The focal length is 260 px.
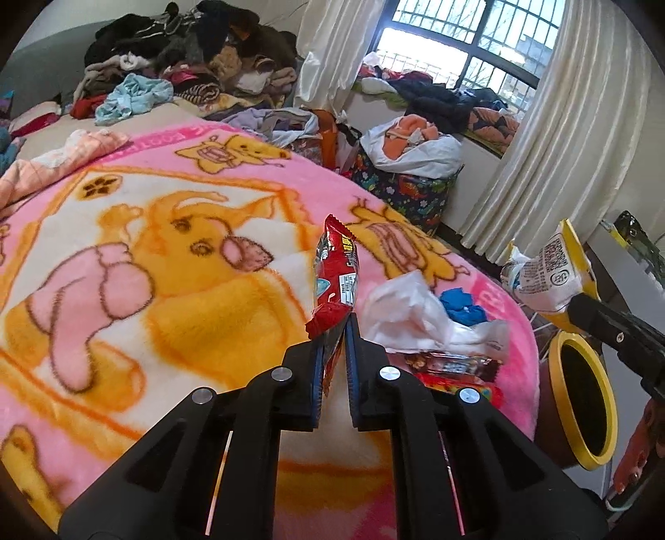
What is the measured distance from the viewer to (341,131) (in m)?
1.566

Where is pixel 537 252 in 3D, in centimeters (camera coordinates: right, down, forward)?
(113.7, -6.7, 108.4)

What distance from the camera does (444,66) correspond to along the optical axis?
1522mm

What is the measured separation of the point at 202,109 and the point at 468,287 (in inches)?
57.30

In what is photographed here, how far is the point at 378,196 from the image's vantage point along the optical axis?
3.883 feet

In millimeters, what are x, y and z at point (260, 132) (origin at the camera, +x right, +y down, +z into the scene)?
(-337, -620, 1059)

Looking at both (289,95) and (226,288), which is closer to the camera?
(226,288)

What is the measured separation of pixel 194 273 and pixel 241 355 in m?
0.097

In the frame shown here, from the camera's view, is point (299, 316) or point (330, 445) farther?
point (299, 316)

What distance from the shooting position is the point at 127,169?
1.057 ft

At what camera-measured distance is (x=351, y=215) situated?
0.362 m

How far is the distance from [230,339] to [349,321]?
10.7 centimetres

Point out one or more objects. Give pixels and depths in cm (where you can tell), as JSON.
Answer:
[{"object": "yellow-rimmed bin", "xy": [582, 395]}, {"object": "dark wrapper", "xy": [449, 364], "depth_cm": 18.1}, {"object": "colourful candy wrapper", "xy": [461, 384]}, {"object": "pink blanket", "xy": [125, 270], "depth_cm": 19.1}, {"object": "red snack wrapper", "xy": [337, 270], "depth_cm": 14.2}]

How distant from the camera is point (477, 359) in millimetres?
174

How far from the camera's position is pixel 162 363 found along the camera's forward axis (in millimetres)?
141

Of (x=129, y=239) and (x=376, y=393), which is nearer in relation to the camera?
(x=376, y=393)

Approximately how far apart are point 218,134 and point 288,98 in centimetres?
123.1

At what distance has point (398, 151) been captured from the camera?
102.5cm
